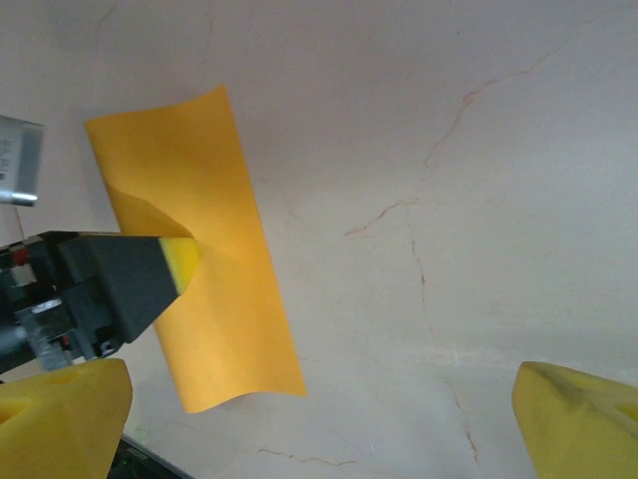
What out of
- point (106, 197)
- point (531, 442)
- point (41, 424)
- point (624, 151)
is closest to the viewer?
point (41, 424)

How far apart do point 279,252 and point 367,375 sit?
0.083m

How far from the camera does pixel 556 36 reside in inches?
4.89

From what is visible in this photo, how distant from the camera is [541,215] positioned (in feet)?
0.450

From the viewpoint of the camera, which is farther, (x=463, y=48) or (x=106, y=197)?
(x=106, y=197)

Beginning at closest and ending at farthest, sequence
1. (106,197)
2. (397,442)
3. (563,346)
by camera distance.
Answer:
(563,346), (397,442), (106,197)

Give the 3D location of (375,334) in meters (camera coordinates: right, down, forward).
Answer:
(0.029, 0.047, 0.195)

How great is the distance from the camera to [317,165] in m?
0.198

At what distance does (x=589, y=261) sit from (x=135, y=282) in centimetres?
20.4

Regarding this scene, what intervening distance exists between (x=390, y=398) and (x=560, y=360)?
84mm

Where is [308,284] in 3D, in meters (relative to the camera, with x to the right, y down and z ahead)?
(-0.005, 0.025, 0.219)

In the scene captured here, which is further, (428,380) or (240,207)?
(240,207)

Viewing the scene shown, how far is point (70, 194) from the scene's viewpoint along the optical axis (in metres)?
0.437

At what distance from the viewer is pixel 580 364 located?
0.453ft

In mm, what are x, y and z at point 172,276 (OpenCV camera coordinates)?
(-82, 21, 223)

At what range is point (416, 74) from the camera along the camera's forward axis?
0.156 metres

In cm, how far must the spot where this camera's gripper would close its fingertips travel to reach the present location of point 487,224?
9.4

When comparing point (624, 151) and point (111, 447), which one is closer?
point (111, 447)

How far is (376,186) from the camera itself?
178mm

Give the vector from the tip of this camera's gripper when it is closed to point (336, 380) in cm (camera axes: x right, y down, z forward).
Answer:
(1.0, 4.5, 12.5)

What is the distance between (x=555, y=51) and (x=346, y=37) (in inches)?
3.35

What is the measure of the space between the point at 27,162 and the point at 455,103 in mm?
201

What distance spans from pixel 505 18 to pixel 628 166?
63mm

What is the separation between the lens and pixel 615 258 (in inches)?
4.94

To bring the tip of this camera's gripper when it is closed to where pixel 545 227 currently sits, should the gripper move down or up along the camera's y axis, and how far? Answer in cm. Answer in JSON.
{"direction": "up", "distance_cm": 3.8}

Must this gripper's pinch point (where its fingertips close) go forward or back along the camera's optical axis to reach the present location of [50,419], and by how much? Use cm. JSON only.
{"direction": "back", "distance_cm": 2.6}

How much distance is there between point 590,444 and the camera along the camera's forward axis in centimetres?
6.9
